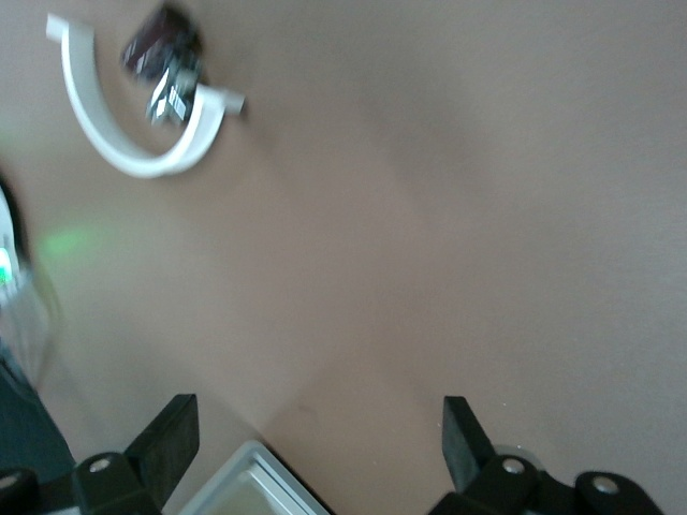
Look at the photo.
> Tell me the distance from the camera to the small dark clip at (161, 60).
0.312 m
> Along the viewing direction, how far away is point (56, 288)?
0.515 m
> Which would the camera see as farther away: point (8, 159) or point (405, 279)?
Point (8, 159)
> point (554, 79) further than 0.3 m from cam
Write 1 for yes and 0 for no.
0
